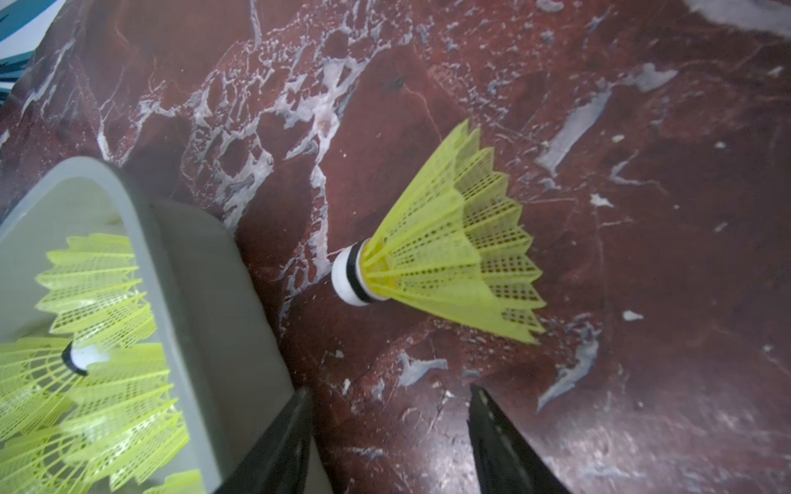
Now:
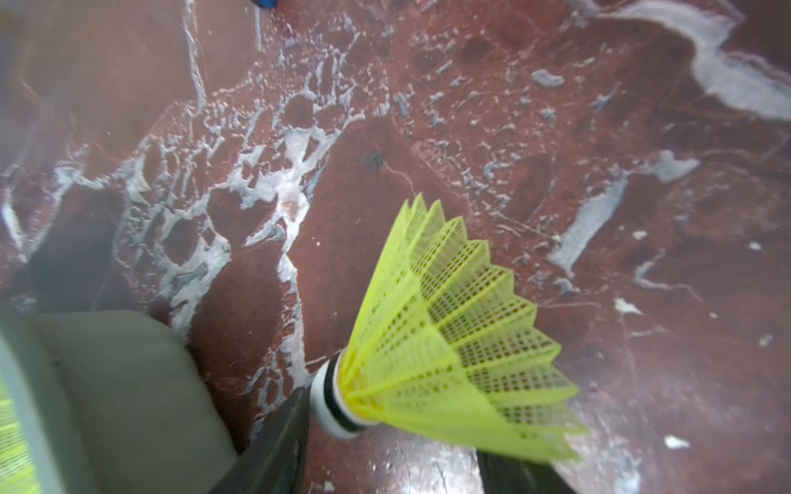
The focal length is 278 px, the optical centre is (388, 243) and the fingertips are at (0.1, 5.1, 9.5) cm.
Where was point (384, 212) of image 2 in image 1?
[400, 127]
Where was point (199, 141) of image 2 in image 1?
[254, 74]
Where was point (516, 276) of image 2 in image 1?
[508, 178]
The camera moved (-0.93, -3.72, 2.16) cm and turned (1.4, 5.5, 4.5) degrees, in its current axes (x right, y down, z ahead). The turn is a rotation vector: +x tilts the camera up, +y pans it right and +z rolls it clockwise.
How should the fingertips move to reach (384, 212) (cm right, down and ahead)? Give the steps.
Same point in image 1: (400, 127)
Lens distortion: small, but non-square pixels can throw off triangulation
Depth ≈ 11.3 cm
Right of the camera = (x − centre x) × depth / focal length = (384 − 388) × 11.3 / 278 = -0.2 cm
Down from the camera = (y − centre y) × depth / focal length = (212 − 243) × 11.3 / 278 = -1.3 cm
Offset = (right, down, depth) − fingertips = (-0.2, -1.3, 11.3) − (0.1, 5.1, 9.5) = (-0.3, -6.4, 1.8) cm
Between the fingers? no
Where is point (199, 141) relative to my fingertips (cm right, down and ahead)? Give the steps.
Same point in image 1: (254, 74)
Lens distortion: small, but non-square pixels can throw off triangulation
Depth ≈ 14.2 cm
Right of the camera ≈ -9.7 cm
Down from the camera ≈ -4.9 cm
Offset = (right, down, depth) − fingertips = (-9.7, -4.9, 14.2) − (0.1, 5.1, 9.5) = (-9.8, -10.0, 4.7) cm
Between the fingers? no
